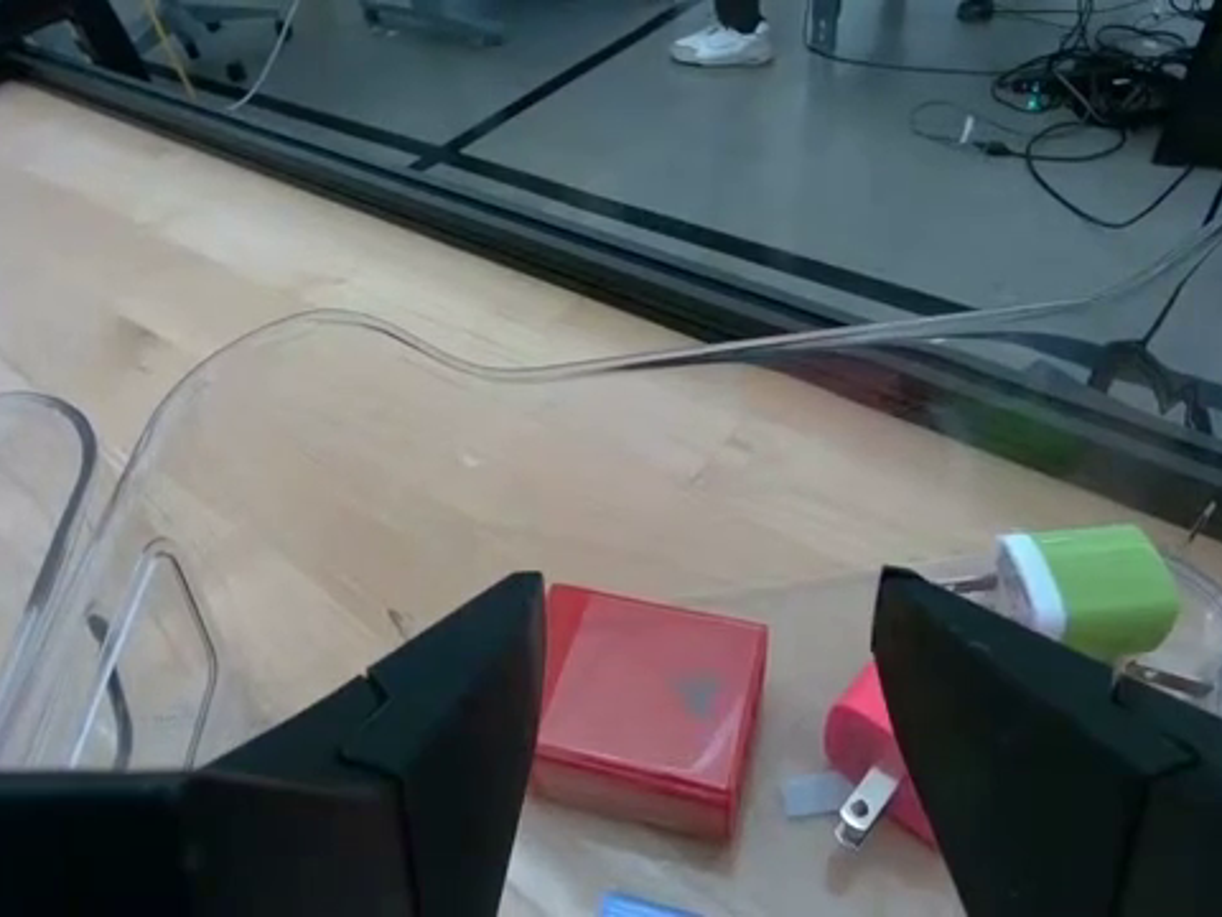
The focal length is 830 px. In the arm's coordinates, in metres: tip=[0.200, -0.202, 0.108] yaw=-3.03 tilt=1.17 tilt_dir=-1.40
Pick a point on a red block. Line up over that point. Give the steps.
Red block: at (650, 701)
Where the gripper would land: (731, 891)
Offset right in the picture ≈ -0.015 m
Offset up in the picture ≈ 0.031 m
Picture right, in the arm's axes = (cos(yaw), sin(yaw)) = (cos(-3.03), sin(-3.03)) = (-0.994, -0.111)
Picture up, in the arm's axes = (-sin(yaw), cos(yaw)) = (0.111, -0.994)
Move = offset right × picture right + offset up × picture up = -0.015 × (-0.994, -0.111) + 0.031 × (0.111, -0.994) = (0.018, -0.029) m
Target = tip + move = (0.200, -0.202) + (0.018, -0.029) = (0.218, -0.231) m
Length of the move = √(0.018² + (-0.029)²) = 0.034 m
Lined up before the move (within 0.02 m)? 0.034 ≥ 0.02, so no
